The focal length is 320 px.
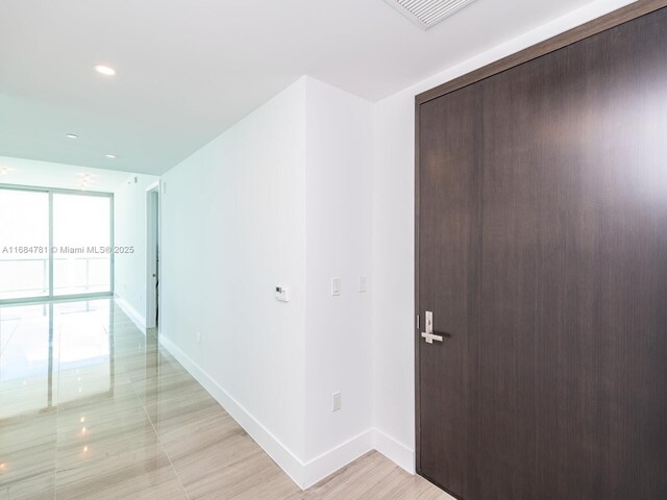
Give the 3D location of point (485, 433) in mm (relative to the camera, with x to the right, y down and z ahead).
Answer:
(821, 996, 1729)

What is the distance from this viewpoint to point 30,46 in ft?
5.50

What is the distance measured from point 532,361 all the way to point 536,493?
2.06ft

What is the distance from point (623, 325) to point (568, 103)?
98 cm

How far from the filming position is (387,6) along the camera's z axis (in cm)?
140

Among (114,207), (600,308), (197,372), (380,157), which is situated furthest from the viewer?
(114,207)

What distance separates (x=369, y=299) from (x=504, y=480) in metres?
1.26

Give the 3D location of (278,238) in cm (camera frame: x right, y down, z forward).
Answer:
(-38, -8, 223)

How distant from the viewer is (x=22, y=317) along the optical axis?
6203 millimetres

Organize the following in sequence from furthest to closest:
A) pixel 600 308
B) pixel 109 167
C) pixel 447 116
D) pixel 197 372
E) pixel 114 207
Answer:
pixel 114 207
pixel 109 167
pixel 197 372
pixel 447 116
pixel 600 308

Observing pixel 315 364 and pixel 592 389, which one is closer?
pixel 592 389

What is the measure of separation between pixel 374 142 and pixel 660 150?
1548mm

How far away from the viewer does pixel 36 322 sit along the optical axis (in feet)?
19.2

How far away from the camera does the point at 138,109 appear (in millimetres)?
2477

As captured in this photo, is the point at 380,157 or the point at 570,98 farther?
the point at 380,157

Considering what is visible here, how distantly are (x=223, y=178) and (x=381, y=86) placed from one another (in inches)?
66.2

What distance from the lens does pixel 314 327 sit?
203 cm

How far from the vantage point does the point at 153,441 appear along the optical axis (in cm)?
244

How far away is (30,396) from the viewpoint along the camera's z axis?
312 cm

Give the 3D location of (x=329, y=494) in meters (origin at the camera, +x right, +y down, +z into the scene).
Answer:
(-0.02, 1.47, 1.92)

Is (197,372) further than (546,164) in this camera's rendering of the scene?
Yes

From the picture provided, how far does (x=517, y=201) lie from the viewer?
1605 mm

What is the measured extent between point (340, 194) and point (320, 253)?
440 mm
